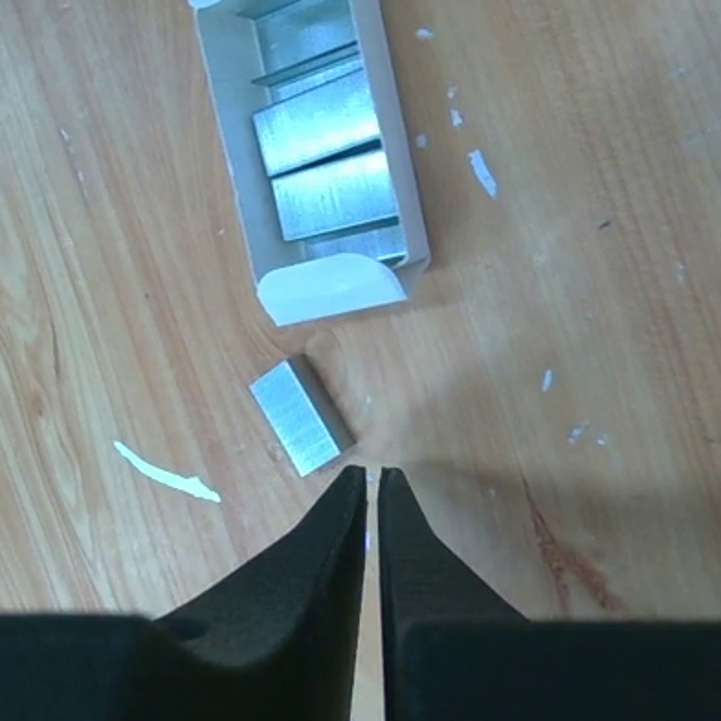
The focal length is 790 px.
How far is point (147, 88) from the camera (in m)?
0.168
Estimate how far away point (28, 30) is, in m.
0.181
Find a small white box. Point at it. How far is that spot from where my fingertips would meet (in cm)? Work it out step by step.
Where the fingertips would meet: pixel (371, 485), depth ≈ 14.9 cm
Small white box: pixel (316, 283), depth ≈ 13.9 cm
Forward = object depth - fingertip depth = 13.9 - 14.9 = -1.0 cm
Right of the fingertips ≈ -0.9 cm
Down from the fingertips ≈ -3.7 cm
Total distance = √(forward² + right² + down²) = √((-1.0)² + (-0.9)² + (-3.7)²) = 3.9 cm
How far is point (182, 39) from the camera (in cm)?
16.2
